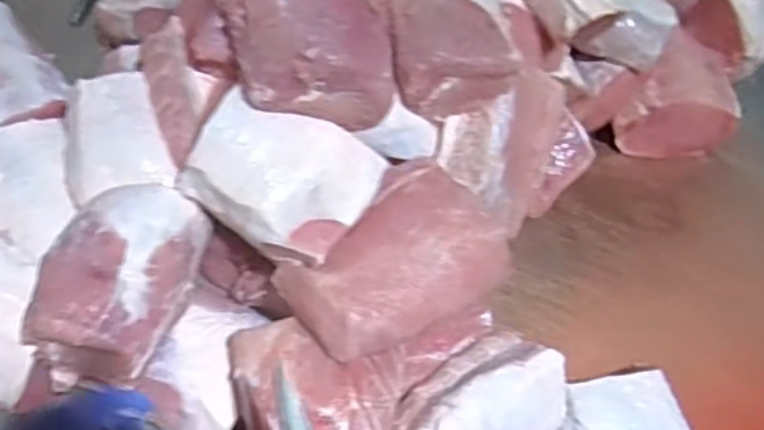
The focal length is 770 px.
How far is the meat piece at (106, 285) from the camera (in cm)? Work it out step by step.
Endpoints: (177, 190), (53, 373)
Real size: about 18.4 cm
Size in the image = sqrt((177 - 53)^2 + (373 - 190)^2) = 221 px
Distance from the camera = focal length * real size / size in the image = 770 * 18.4 / 221 = 64.1 cm
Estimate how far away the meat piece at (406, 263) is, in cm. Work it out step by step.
Endpoints: (314, 339), (477, 200)
Real size: about 17.3 cm
Size in the image = sqrt((477 - 314)^2 + (339 - 200)^2) = 214 px
Distance from the camera = focal length * real size / size in the image = 770 * 17.3 / 214 = 62.2 cm
